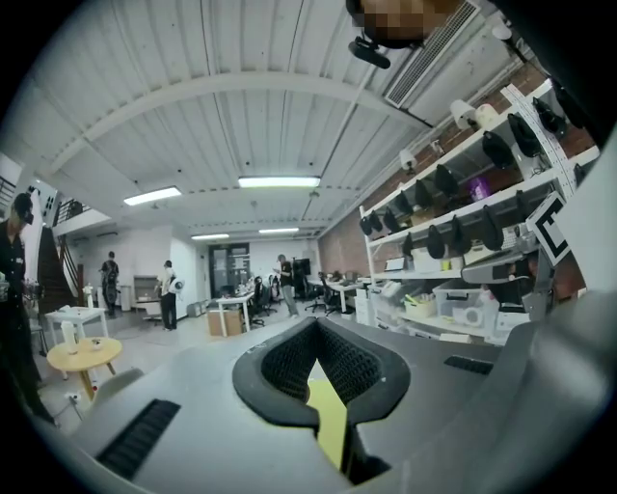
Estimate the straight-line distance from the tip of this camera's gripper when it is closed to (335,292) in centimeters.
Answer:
384.1

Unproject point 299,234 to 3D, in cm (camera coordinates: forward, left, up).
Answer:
(537.0, 49.0, 41.2)

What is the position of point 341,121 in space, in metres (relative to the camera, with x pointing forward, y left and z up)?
(1.449, -0.356, 1.532)

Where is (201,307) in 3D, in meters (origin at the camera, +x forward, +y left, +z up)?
(3.826, 3.588, -1.975)

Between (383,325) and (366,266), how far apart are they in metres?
1.67

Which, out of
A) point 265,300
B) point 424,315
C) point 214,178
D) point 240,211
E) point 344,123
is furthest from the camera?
point 240,211

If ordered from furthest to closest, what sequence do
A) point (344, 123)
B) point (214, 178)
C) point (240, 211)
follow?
point (240, 211), point (214, 178), point (344, 123)

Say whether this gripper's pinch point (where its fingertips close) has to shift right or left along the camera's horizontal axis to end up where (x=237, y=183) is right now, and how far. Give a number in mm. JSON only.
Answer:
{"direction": "left", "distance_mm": 1391}

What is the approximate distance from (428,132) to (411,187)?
0.92m

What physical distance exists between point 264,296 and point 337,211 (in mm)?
3026

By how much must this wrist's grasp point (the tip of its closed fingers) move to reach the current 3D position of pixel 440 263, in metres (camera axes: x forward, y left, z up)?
(0.833, -1.007, -0.089)

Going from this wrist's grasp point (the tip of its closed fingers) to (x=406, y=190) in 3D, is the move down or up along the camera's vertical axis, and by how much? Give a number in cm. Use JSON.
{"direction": "up", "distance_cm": 59.1}

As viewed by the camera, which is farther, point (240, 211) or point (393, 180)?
point (240, 211)

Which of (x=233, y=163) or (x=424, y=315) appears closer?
(x=424, y=315)

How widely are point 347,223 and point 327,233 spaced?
151.0cm

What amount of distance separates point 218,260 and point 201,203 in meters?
2.97

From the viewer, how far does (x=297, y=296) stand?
17.809 feet

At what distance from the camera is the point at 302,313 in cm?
376.8

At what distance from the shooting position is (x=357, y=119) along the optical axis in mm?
1422

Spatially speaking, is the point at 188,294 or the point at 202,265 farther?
the point at 202,265

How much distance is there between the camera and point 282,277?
11.598 feet

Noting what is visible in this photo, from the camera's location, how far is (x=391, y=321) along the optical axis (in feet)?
4.83

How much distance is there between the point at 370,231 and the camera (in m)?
1.83

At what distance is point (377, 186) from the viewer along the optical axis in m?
2.42

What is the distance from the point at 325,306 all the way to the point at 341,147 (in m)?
3.86

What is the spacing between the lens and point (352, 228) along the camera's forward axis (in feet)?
11.58

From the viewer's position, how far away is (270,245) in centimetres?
524.1
